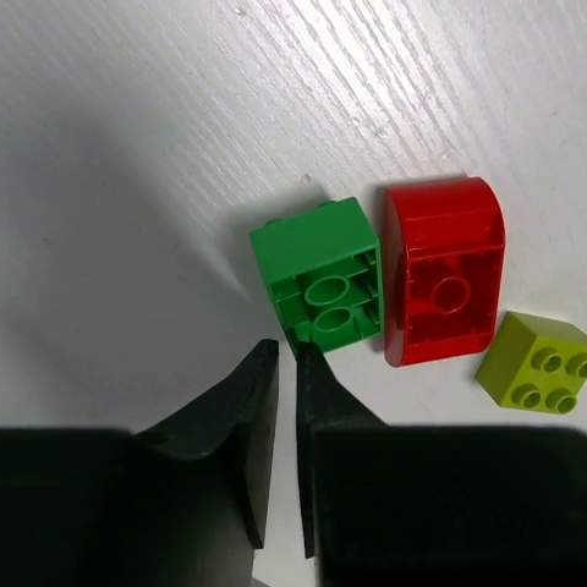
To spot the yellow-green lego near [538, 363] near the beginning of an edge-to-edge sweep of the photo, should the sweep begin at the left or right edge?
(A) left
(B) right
B
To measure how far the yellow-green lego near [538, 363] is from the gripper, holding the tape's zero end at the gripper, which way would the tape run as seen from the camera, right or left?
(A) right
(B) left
A
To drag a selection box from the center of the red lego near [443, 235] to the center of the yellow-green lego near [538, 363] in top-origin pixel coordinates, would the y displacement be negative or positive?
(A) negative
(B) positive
B
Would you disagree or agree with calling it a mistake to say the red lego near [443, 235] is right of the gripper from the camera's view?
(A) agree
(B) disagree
B
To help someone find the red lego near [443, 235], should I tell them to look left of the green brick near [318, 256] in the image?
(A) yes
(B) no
B
